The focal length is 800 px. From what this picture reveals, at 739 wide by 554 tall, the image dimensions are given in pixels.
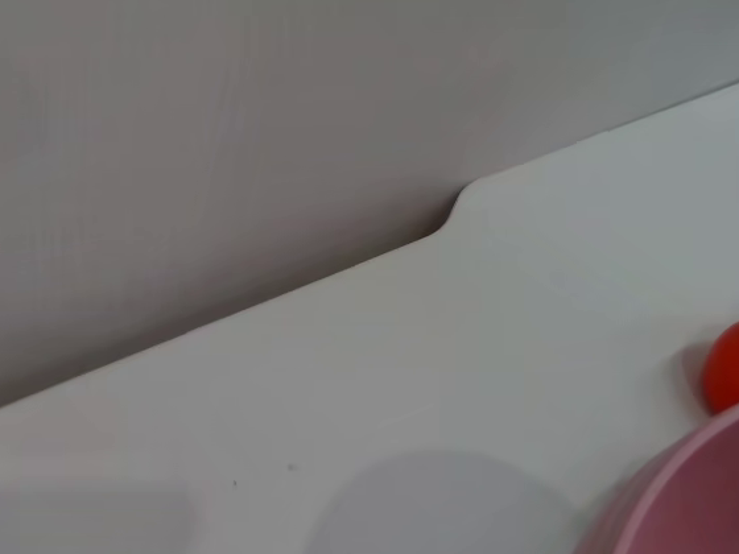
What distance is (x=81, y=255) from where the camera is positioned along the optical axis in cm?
32.1

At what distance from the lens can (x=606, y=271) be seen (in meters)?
0.466

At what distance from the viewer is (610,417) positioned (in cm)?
39.7

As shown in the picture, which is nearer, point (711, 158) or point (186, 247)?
point (186, 247)

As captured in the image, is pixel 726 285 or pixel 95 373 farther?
pixel 726 285

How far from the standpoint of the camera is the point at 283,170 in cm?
36.1

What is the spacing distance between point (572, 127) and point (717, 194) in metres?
0.112

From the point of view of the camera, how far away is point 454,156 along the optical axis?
45.0 cm

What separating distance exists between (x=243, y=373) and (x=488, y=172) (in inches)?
8.33

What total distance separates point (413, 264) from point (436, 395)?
8.2 centimetres

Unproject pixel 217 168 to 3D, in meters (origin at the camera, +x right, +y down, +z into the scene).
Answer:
(-0.063, -0.045, 0.333)

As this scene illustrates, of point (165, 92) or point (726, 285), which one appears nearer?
point (165, 92)

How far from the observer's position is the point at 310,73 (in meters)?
0.325

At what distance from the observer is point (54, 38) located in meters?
0.243

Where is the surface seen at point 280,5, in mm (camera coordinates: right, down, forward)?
(-32, -96, 289)

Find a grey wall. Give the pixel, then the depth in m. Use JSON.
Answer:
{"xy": [264, 132], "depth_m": 0.334}

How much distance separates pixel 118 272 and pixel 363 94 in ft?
0.433

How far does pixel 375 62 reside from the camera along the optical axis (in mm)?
346
